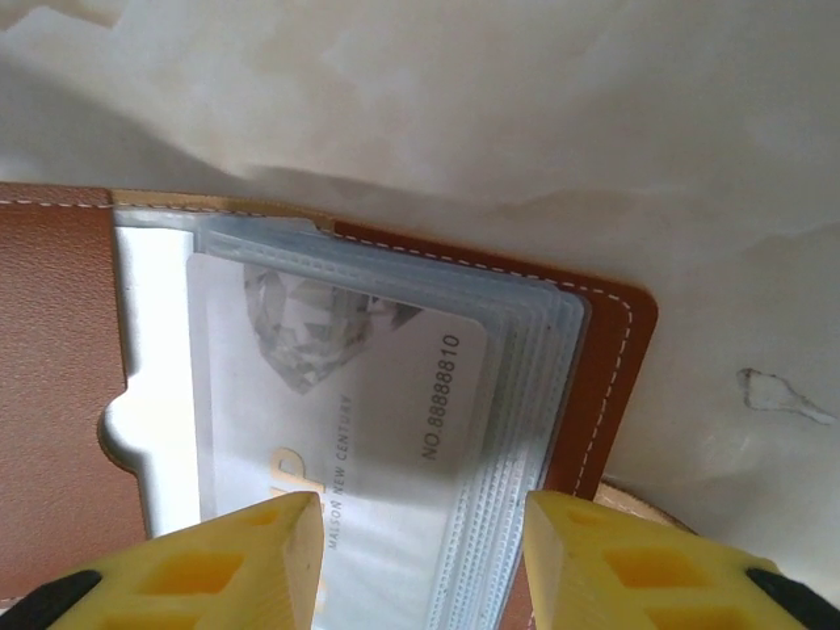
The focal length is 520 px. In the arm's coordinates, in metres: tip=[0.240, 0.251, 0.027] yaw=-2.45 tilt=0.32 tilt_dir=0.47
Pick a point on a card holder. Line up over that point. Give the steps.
Card holder: at (622, 311)
Where the gripper would land: (431, 497)
Error right in the image ≈ 0.030 m
Error up in the image ≈ 0.036 m
Image right, in the arm's axes = (cos(yaw), sin(yaw)) = (cos(-2.45), sin(-2.45)) = (-0.770, -0.638)
Image up, in the arm's axes = (-sin(yaw), cos(yaw)) = (0.638, -0.770)
Move = error right * image right + error up * image up = 0.030 * (-0.770, -0.638) + 0.036 * (0.638, -0.770) = (0.000, -0.047) m
Goal = tip + move = (0.240, 0.251) + (0.000, -0.047) = (0.240, 0.204) m
Distance to move = sqrt(0.000^2 + (-0.047)^2) = 0.047 m
Already lined up (within 0.02 m)? 0.047 >= 0.02, so no
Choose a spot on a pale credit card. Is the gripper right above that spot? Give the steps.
Pale credit card: at (336, 393)
Where the gripper would land: (431, 497)
Error right in the image ≈ -0.017 m
Error up in the image ≈ 0.020 m
Image right, in the arm's axes = (cos(yaw), sin(yaw)) = (cos(-2.45), sin(-2.45)) = (-0.770, -0.638)
Image up, in the arm's axes = (-sin(yaw), cos(yaw)) = (0.638, -0.770)
Move = error right * image right + error up * image up = -0.017 * (-0.770, -0.638) + 0.020 * (0.638, -0.770) = (0.026, -0.005) m
Goal = tip + move = (0.240, 0.251) + (0.026, -0.005) = (0.266, 0.246) m
Distance to move = sqrt(0.026^2 + (-0.005)^2) = 0.026 m
Lined up (within 0.02 m)? 0.026 >= 0.02, so no
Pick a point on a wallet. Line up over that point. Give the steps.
Wallet: at (71, 511)
Where the gripper would land: (431, 497)
Error right in the image ≈ -0.086 m
Error up in the image ≈ -0.019 m
Image right, in the arm's axes = (cos(yaw), sin(yaw)) = (cos(-2.45), sin(-2.45)) = (-0.770, -0.638)
Image up, in the arm's axes = (-sin(yaw), cos(yaw)) = (0.638, -0.770)
Move = error right * image right + error up * image up = -0.086 * (-0.770, -0.638) + (-0.019) * (0.638, -0.770) = (0.054, 0.069) m
Goal = tip + move = (0.240, 0.251) + (0.054, 0.069) = (0.294, 0.320) m
Distance to move = sqrt(0.054^2 + 0.069^2) = 0.088 m
Already lined up (within 0.02 m)? 0.088 >= 0.02, so no
